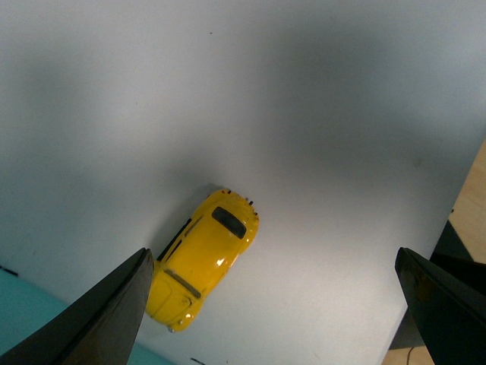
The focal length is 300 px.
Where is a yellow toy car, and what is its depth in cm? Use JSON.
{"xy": [201, 259], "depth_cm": 18.6}
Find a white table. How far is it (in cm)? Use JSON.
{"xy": [304, 114], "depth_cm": 23.5}
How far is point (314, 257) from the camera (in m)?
0.230
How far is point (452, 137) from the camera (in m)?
0.245
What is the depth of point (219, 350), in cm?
22.0
